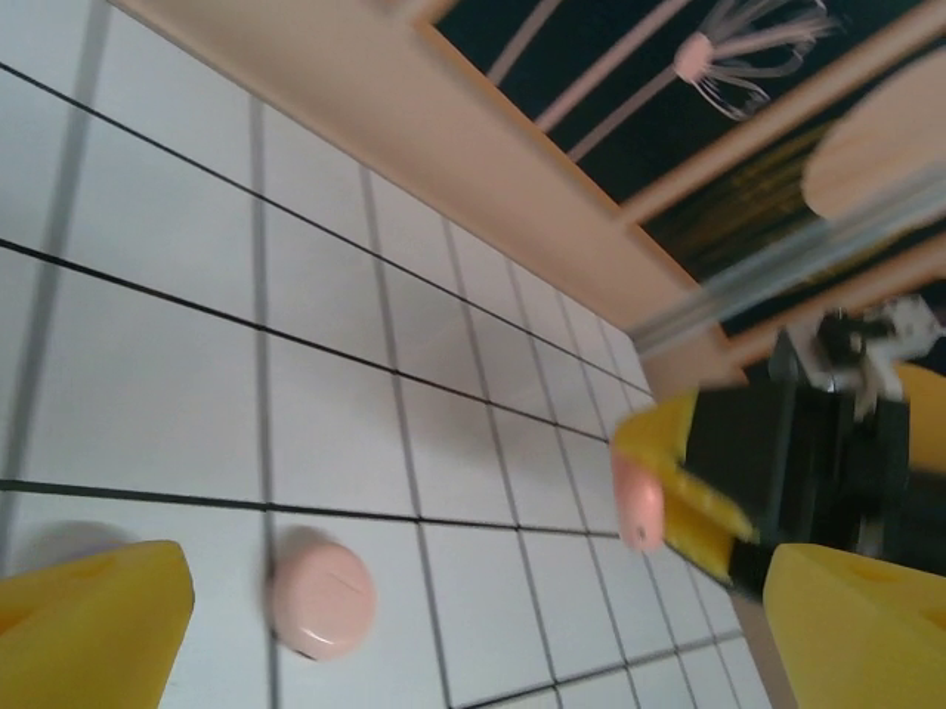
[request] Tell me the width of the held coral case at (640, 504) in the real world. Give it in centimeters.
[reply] 1.9
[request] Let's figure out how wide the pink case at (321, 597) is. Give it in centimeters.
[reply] 4.8
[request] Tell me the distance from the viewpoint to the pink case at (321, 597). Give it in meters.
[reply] 0.247
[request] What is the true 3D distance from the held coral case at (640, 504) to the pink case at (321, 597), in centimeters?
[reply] 14.0
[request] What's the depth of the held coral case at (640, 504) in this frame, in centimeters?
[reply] 24.0
